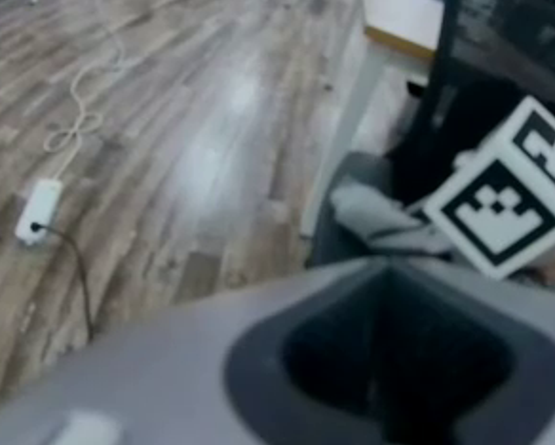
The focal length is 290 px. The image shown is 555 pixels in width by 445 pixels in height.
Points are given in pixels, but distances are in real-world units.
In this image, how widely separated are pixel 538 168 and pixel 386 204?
171mm

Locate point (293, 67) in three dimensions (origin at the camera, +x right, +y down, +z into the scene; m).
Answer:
(0.057, -0.993, 1.715)

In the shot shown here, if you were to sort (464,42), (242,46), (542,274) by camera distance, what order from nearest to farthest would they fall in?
(542,274)
(464,42)
(242,46)

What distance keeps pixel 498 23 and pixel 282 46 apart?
1882 millimetres

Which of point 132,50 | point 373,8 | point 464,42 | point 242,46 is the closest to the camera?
point 464,42

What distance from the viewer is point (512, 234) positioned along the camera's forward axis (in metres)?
0.125

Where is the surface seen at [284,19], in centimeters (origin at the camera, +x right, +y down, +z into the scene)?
(-5.4, -179.5, 222.3)

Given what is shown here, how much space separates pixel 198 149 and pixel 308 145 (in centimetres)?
47.9

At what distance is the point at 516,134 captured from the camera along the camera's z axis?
0.112 meters

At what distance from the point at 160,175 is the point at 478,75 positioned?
1067mm

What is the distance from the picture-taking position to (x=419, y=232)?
227mm

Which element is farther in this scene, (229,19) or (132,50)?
(229,19)

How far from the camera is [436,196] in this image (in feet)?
0.502

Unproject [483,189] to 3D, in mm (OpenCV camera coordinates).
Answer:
(108, -11, 128)

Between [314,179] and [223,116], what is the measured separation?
534 millimetres

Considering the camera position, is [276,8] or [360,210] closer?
[360,210]

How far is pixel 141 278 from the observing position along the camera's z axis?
88.8 centimetres

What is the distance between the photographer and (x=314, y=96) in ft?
5.068

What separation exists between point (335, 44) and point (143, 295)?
7.306 feet

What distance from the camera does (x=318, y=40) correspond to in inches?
81.52

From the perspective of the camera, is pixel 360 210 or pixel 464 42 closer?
pixel 360 210

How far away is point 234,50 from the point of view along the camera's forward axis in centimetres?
171.7

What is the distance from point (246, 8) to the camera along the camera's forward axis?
2.227 meters
